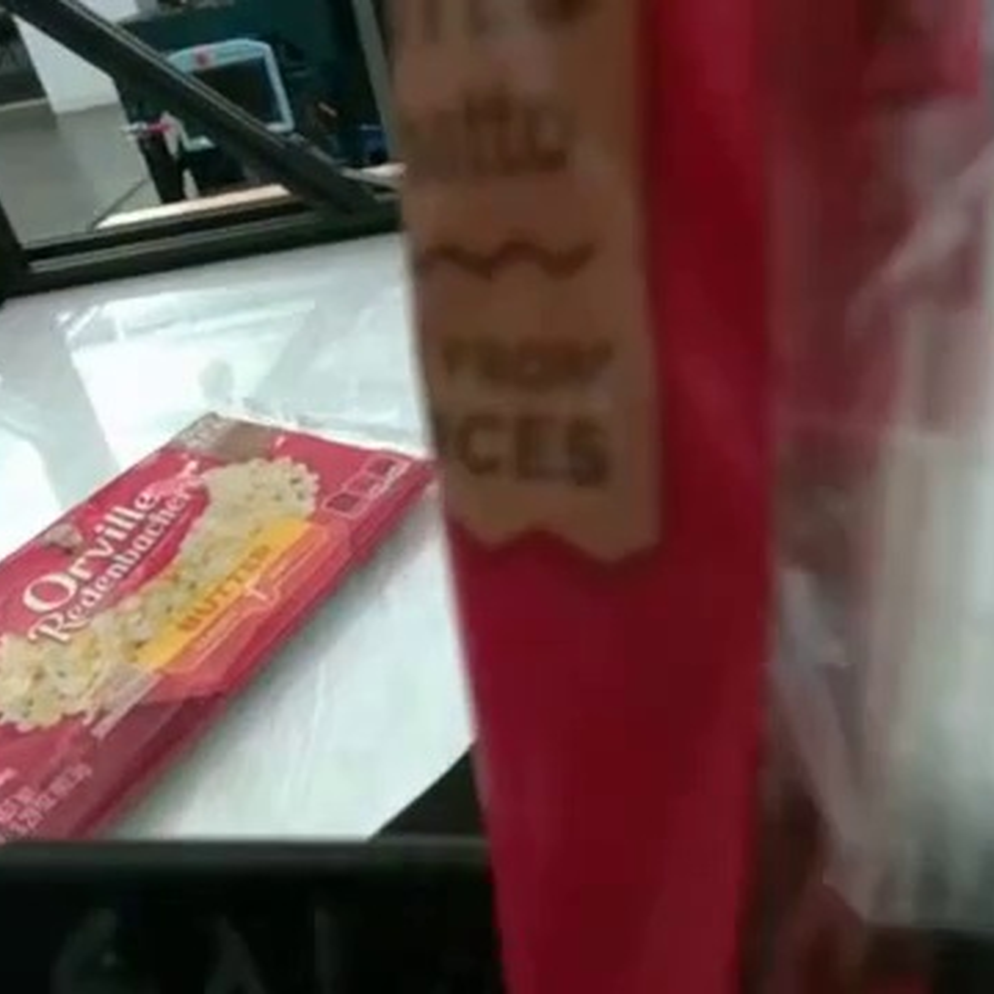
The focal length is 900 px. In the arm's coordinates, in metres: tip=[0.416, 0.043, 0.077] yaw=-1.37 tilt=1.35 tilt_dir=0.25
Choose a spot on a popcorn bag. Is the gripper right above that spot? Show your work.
Popcorn bag: pixel (28, 702)
Where the gripper would land: (688, 988)
Gap right in the picture ≈ -0.150 m
Gap up in the picture ≈ 0.072 m
Picture right, in the arm's axes = (cos(yaw), sin(yaw)) = (cos(-1.37), sin(-1.37)) = (0.199, -0.980)
Picture up, in the arm's axes = (-sin(yaw), cos(yaw)) = (0.980, 0.199)
Move = gap right * picture right + gap up * picture up = -0.150 * (0.199, -0.980) + 0.072 * (0.980, 0.199) = (0.041, 0.161) m
New position = tip + move = (0.416, 0.043) + (0.041, 0.161) = (0.457, 0.204) m
Length of the move = sqrt(0.041^2 + 0.161^2) = 0.166 m
Lined up (within 0.02 m)? 0.166 >= 0.02, so no
